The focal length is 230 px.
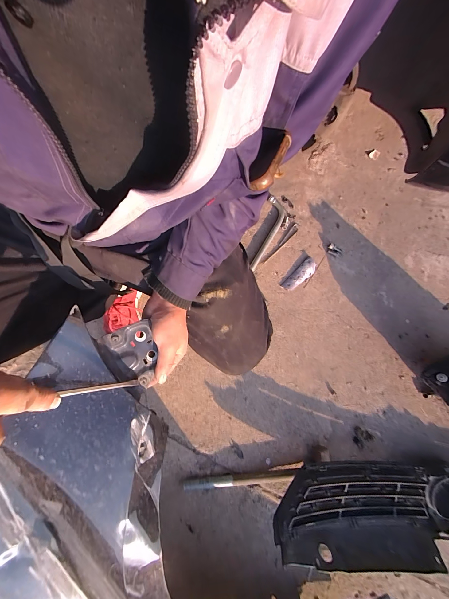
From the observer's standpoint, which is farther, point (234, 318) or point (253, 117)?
point (234, 318)

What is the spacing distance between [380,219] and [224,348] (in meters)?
0.818

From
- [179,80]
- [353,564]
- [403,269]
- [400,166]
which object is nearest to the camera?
[179,80]

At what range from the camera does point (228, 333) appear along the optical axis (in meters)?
0.437

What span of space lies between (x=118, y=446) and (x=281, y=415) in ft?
1.615

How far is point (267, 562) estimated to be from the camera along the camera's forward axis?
609mm

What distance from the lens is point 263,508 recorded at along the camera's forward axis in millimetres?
631

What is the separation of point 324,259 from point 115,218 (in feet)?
2.411

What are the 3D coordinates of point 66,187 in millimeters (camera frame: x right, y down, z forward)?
(-126, -89, 186)

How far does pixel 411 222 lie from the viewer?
88.3 centimetres

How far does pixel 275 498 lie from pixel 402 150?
4.301 ft

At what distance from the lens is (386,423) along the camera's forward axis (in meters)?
0.684

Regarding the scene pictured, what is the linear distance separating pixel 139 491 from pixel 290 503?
405 millimetres

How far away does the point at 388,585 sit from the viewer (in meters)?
0.601

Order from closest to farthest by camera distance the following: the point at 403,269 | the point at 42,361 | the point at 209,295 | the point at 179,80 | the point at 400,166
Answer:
the point at 179,80 → the point at 42,361 → the point at 209,295 → the point at 403,269 → the point at 400,166

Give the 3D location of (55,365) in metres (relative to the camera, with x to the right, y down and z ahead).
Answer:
(-0.221, 0.086, 0.306)

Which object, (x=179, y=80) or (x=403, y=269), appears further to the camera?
(x=403, y=269)

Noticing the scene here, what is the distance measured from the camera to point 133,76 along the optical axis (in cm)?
14.8

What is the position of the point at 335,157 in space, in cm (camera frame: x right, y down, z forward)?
(43.6, -56.1, 92.0)

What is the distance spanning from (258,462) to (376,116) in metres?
1.400

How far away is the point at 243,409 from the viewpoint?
68.2 centimetres

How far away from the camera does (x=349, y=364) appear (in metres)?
0.716
